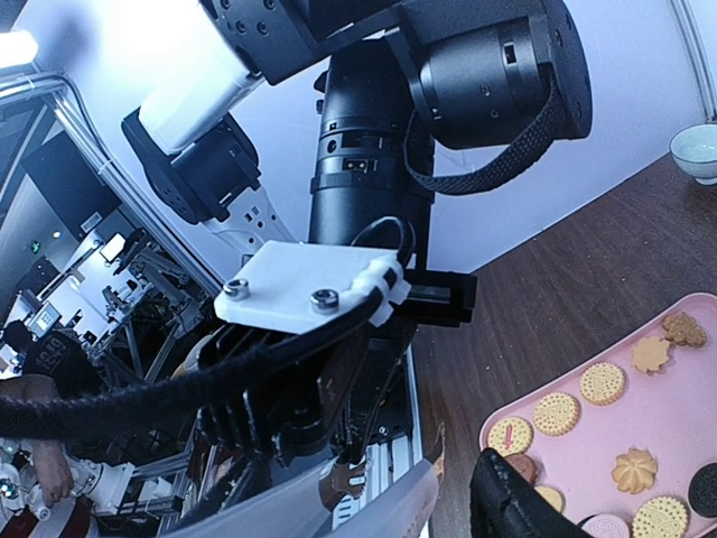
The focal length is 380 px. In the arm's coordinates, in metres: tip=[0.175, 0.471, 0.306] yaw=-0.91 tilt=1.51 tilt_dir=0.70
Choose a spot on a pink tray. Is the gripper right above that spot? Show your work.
Pink tray: at (663, 415)
Going straight down, the gripper lands at: (370, 470)
Gap right in the picture ≈ 0.142 m
Gap up in the picture ≈ 0.108 m
Picture right, in the arm's axes = (cos(yaw), sin(yaw)) = (cos(-0.91), sin(-0.91)) = (0.614, -0.790)
Picture up, in the arm's axes = (-sin(yaw), cos(yaw)) = (0.790, 0.614)
Move = gap right × picture right + gap up × picture up = 0.142 × (0.614, -0.790) + 0.108 × (0.790, 0.614) = (0.173, -0.046) m
New position = tip + move = (0.175, 0.471) + (0.173, -0.046) = (0.348, 0.425) m
Distance to move = √(0.173² + (-0.046)²) = 0.179 m
Lined up (within 0.02 m)? 0.179 ≥ 0.02, so no
